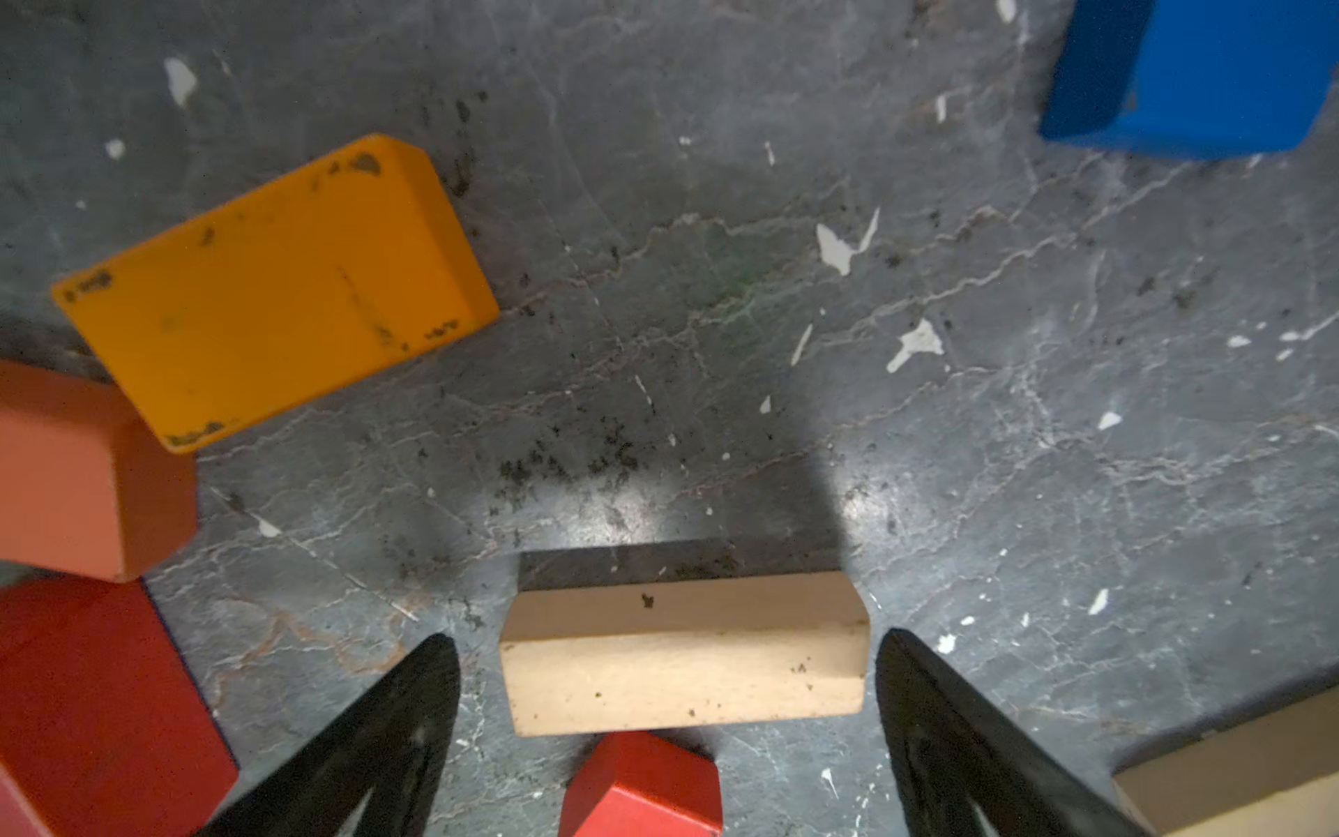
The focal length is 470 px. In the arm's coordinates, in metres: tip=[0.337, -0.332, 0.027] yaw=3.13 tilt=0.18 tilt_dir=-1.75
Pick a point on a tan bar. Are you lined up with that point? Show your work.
Tan bar: at (685, 664)
Going straight down, the gripper lands at: (664, 661)
Offset right in the image ≈ 0.004 m
Offset up in the image ≈ -0.001 m
Image right, in the arm's axes = (cos(yaw), sin(yaw)) = (cos(3.13), sin(3.13)) = (-1.000, 0.012)
Image up, in the arm's axes = (-sin(yaw), cos(yaw)) = (-0.012, -1.000)
Move = offset right × image right + offset up × image up = 0.004 × (-1.000, 0.012) + (-0.001) × (-0.012, -1.000) = (-0.004, 0.001) m
New position = tip + move = (0.337, -0.332) + (-0.004, 0.001) = (0.333, -0.331) m
Length of the move = √((-0.004)² + 0.001²) = 0.004 m
Lined up (within 0.02 m)? 0.004 < 0.02, so yes
